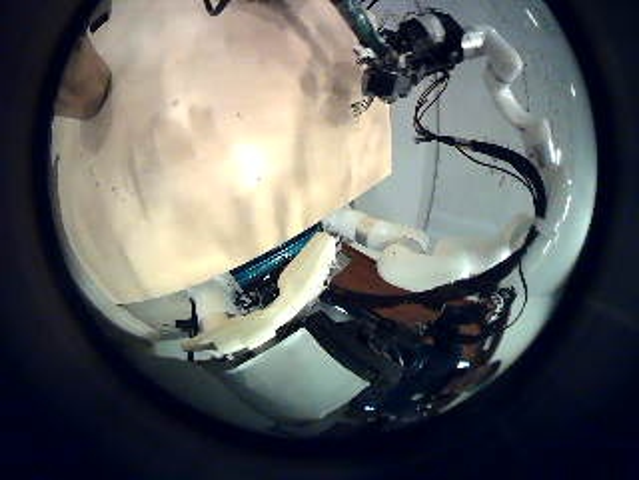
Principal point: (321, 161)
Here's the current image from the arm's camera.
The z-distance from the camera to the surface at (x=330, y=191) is forty-three centimetres.
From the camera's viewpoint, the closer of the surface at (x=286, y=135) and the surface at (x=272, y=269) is the surface at (x=286, y=135).
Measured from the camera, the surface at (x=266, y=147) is thirty centimetres away.
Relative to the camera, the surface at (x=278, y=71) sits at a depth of twenty-nine centimetres.
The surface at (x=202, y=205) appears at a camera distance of twenty-two centimetres.
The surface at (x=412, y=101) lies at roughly ninety-one centimetres from the camera.
